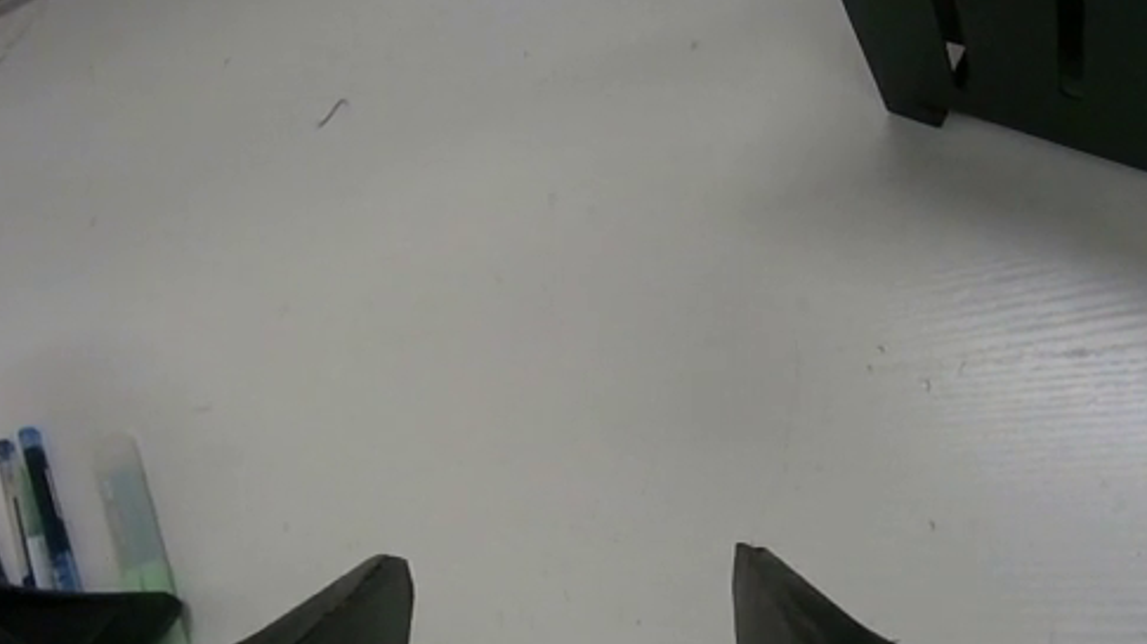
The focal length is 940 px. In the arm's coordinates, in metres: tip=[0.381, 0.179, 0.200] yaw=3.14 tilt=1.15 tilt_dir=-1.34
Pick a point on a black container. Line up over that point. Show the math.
Black container: pixel (1119, 20)
Going straight down, the gripper lands at: (838, 609)
Offset right in the picture ≈ 0.093 m
Offset up in the picture ≈ 0.116 m
Picture right, in the arm's axes = (cos(yaw), sin(yaw)) = (cos(3.14), sin(3.14)) = (-1.000, 0.002)
Picture up, in the arm's axes = (-sin(yaw), cos(yaw)) = (-0.002, -1.000)
Move = offset right × picture right + offset up × picture up = 0.093 × (-1.000, 0.002) + 0.116 × (-0.002, -1.000) = (-0.093, -0.116) m
New position = tip + move = (0.381, 0.179) + (-0.093, -0.116) = (0.288, 0.063) m
Length of the move = √((-0.093)² + (-0.116)²) = 0.149 m
Lined up before moving (within 0.02 m)? 0.149 ≥ 0.02, so no
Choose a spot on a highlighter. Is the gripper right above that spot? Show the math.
Highlighter: pixel (133, 515)
Going straight down, the gripper lands at: (838, 609)
Offset right in the picture ≈ -0.342 m
Offset up in the picture ≈ 0.055 m
Picture right, in the arm's axes = (cos(yaw), sin(yaw)) = (cos(3.14), sin(3.14)) = (-1.000, 0.002)
Picture up, in the arm's axes = (-sin(yaw), cos(yaw)) = (-0.002, -1.000)
Move = offset right × picture right + offset up × picture up = -0.342 × (-1.000, 0.002) + 0.055 × (-0.002, -1.000) = (0.342, -0.056) m
New position = tip + move = (0.381, 0.179) + (0.342, -0.056) = (0.723, 0.123) m
Length of the move = √(0.342² + (-0.056)²) = 0.347 m
Lined up (within 0.02 m)? 0.347 ≥ 0.02, so no
